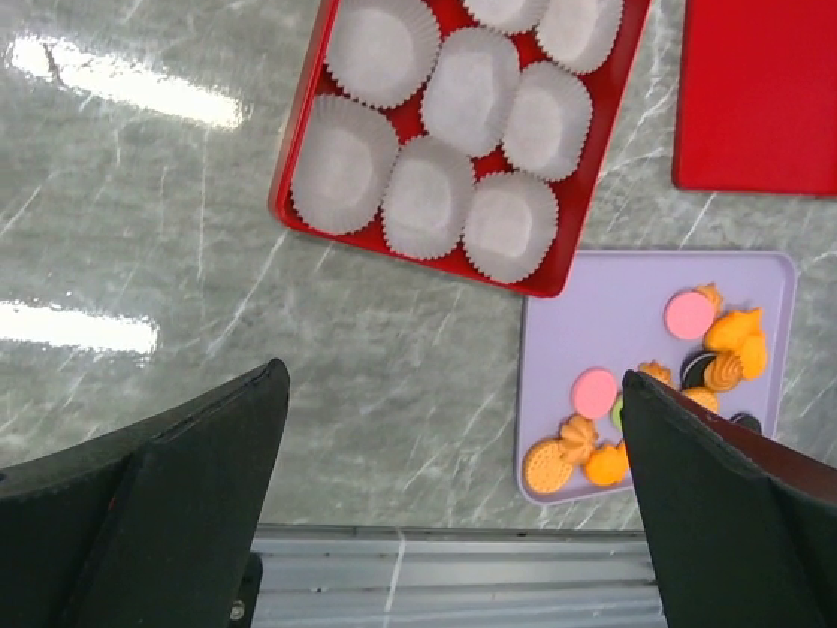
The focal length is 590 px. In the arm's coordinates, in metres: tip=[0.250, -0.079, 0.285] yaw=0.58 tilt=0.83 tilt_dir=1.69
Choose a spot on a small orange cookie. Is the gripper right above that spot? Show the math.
Small orange cookie: pixel (546, 470)
Where the gripper would land: (293, 274)
Error right in the image ≈ 0.198 m
Error up in the image ≈ -0.173 m
Image right, in the arm's axes = (cos(yaw), sin(yaw)) = (cos(0.58), sin(0.58)) = (0.836, 0.548)
Image up, in the arm's axes = (-sin(yaw), cos(yaw)) = (-0.548, 0.836)
Move = error right · image right + error up · image up = 0.198 · (0.836, 0.548) + (-0.173) · (-0.548, 0.836) = (0.260, -0.036) m
Goal = tip + move = (0.250, -0.079) + (0.260, -0.036) = (0.510, -0.115) m
Distance to move = √(0.260² + (-0.036)²) = 0.262 m
Lined up (within 0.02 m)? 0.262 ≥ 0.02, so no
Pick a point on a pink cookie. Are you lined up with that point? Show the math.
Pink cookie: pixel (595, 388)
Where the gripper would land: (293, 274)
Error right in the image ≈ 0.247 m
Error up in the image ≈ -0.107 m
Image right, in the arm's axes = (cos(yaw), sin(yaw)) = (cos(0.58), sin(0.58)) = (0.836, 0.548)
Image up, in the arm's axes = (-sin(yaw), cos(yaw)) = (-0.548, 0.836)
Move = error right · image right + error up · image up = 0.247 · (0.836, 0.548) + (-0.107) · (-0.548, 0.836) = (0.265, 0.046) m
Goal = tip + move = (0.250, -0.079) + (0.265, 0.046) = (0.515, -0.033) m
Distance to move = √(0.265² + 0.046²) = 0.269 m
Lined up (within 0.02 m)? 0.269 ≥ 0.02, so no
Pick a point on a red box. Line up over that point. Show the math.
Red box: pixel (576, 195)
Where the gripper would land: (293, 274)
Error right in the image ≈ 0.193 m
Error up in the image ≈ 0.055 m
Image right, in the arm's axes = (cos(yaw), sin(yaw)) = (cos(0.58), sin(0.58)) = (0.836, 0.548)
Image up, in the arm's axes = (-sin(yaw), cos(yaw)) = (-0.548, 0.836)
Move = error right · image right + error up · image up = 0.193 · (0.836, 0.548) + 0.055 · (-0.548, 0.836) = (0.131, 0.152) m
Goal = tip + move = (0.250, -0.079) + (0.131, 0.152) = (0.381, 0.073) m
Distance to move = √(0.131² + 0.152²) = 0.201 m
Lined up before moving (within 0.02 m)? 0.201 ≥ 0.02, so no
